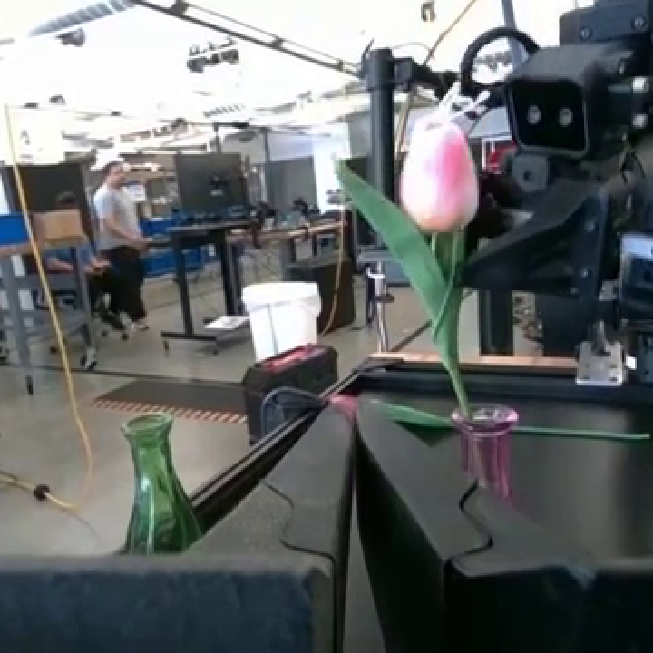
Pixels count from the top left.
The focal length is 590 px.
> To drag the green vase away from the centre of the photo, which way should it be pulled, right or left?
left
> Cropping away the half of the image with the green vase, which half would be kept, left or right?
right
